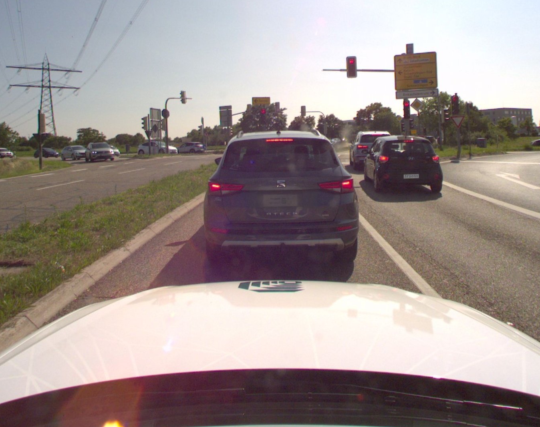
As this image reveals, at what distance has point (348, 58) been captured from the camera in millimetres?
23537

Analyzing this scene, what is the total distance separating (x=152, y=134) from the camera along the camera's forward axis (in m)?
33.8

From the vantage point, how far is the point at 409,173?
987cm

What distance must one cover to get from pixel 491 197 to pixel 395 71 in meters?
16.8

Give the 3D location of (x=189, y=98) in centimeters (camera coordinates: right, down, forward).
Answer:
(-856, -1195, 3931)

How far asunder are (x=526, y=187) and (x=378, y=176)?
421cm

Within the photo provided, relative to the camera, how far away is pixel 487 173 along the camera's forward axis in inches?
566

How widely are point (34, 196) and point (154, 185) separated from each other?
3.14 m

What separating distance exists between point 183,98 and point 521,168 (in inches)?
1246

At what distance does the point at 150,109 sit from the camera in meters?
33.1

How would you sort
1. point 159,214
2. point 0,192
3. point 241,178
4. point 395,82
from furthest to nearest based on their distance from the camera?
point 395,82 → point 0,192 → point 159,214 → point 241,178

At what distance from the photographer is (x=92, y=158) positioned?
30.8 m

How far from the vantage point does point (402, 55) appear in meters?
23.0

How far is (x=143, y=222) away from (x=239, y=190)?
272 cm

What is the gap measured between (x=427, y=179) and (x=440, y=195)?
0.49 m

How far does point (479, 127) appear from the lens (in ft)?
224

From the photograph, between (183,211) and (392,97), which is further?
(392,97)

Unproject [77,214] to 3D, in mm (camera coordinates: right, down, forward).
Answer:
(-3508, -17, 7145)

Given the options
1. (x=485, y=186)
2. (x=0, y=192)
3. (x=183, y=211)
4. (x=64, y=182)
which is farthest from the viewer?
(x=64, y=182)

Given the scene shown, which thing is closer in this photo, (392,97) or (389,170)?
(389,170)

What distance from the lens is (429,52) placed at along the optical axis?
22501 mm

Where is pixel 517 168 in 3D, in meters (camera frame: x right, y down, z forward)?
(9.92, -1.83, 15.60)

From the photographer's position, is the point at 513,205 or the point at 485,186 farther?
the point at 485,186
